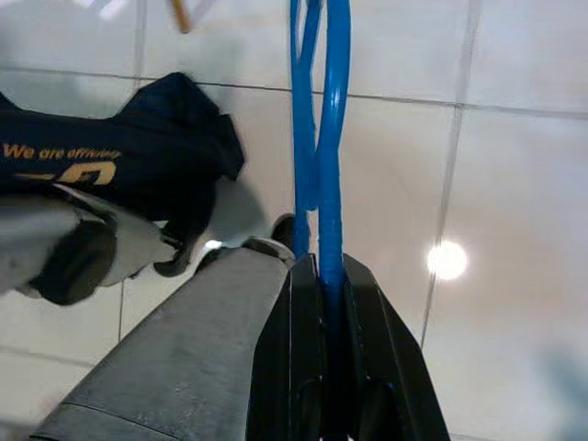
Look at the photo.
Which lies at the greater depth: the spot at pixel column 424, row 321 or the spot at pixel column 308, row 79? the spot at pixel column 424, row 321
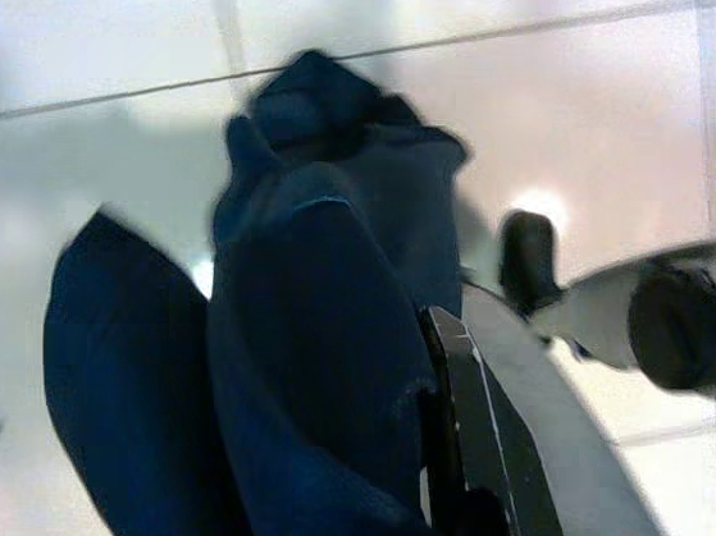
Which lies at the greater depth: the spot at pixel column 518, row 69 or the spot at pixel column 547, row 514? the spot at pixel column 518, row 69
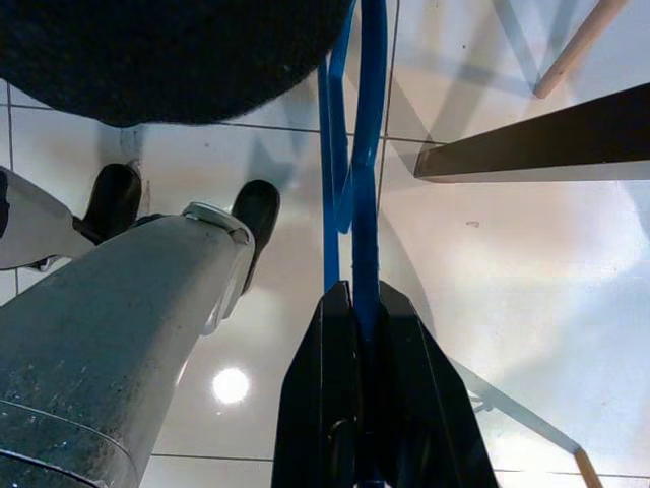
Which lies at the greater depth: the spot at pixel column 426, row 161 or the spot at pixel column 119, row 351? the spot at pixel column 426, row 161
